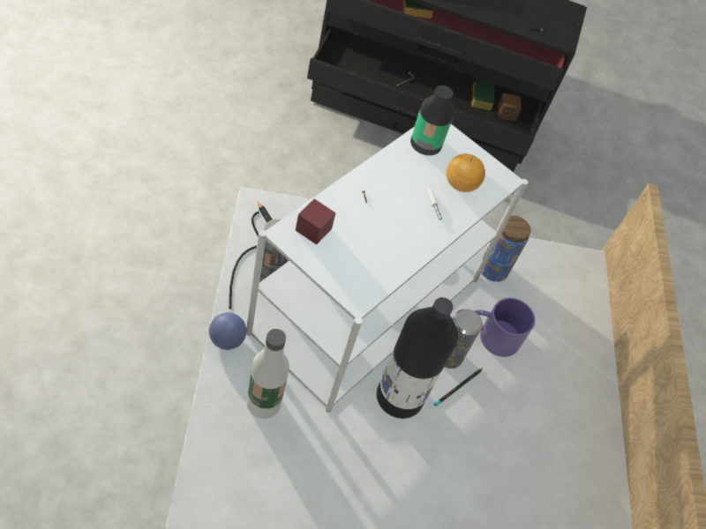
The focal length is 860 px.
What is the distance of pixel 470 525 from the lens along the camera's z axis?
143.0 cm

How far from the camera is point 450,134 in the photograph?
59.31 inches

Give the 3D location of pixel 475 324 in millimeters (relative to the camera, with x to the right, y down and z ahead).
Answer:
(213, 105, 1498)

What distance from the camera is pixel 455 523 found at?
1429 millimetres

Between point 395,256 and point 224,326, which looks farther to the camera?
point 224,326

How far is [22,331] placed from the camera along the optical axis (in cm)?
226.2

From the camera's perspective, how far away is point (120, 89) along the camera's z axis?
2803 mm

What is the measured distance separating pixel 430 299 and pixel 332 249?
40.0cm

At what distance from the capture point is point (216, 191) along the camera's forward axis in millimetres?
2631

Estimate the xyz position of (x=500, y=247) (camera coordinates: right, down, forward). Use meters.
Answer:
(0.282, -0.033, 1.637)

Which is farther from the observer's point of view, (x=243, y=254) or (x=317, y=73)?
(x=317, y=73)

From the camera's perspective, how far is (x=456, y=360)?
156.4 cm

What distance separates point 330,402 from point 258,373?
0.552ft

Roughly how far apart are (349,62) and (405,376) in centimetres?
159.1

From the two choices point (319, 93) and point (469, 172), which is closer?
point (469, 172)

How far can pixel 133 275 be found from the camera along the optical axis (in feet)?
7.92

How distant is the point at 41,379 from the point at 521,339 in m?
1.28
